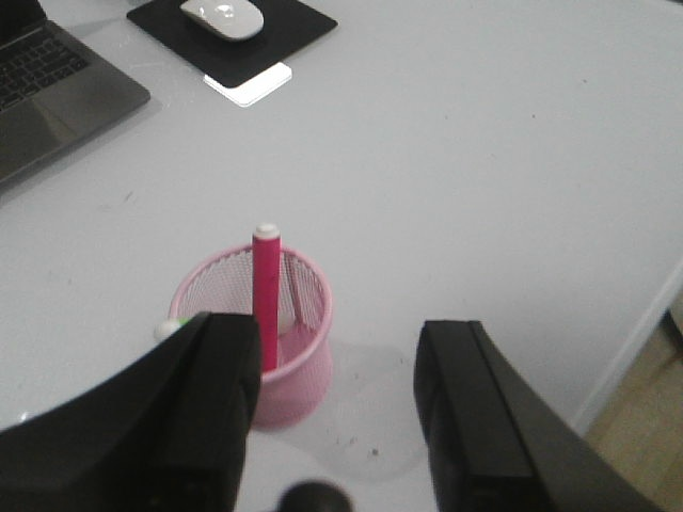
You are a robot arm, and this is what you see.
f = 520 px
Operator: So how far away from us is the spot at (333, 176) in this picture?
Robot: approx. 474 millimeters
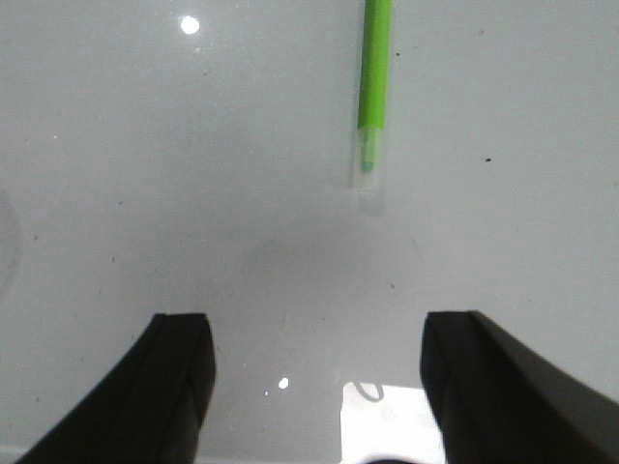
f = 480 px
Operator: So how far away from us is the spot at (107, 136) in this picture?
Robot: approx. 290 millimeters
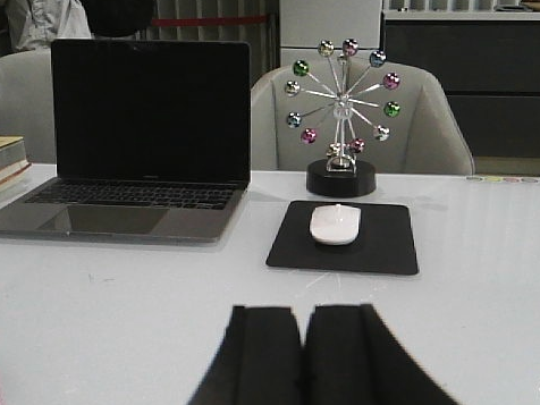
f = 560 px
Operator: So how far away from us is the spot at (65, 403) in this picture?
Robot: approx. 410 millimeters
